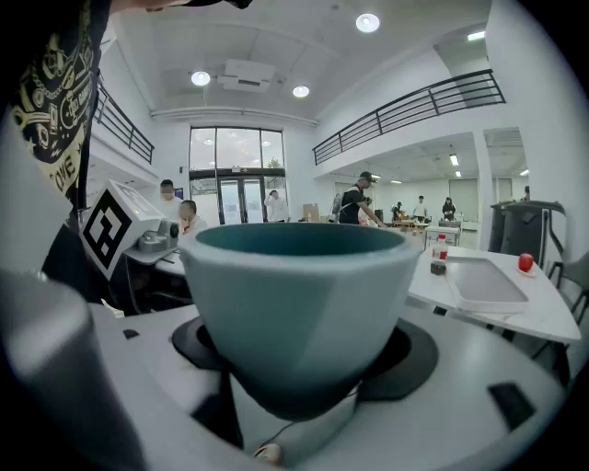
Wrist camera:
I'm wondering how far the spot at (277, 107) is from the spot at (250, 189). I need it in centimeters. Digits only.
328.4

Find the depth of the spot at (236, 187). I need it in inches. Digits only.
181.8

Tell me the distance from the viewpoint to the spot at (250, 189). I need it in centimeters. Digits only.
484.1

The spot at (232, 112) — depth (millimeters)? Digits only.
3705

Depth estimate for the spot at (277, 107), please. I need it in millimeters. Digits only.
4106

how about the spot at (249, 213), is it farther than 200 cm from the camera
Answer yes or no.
Yes

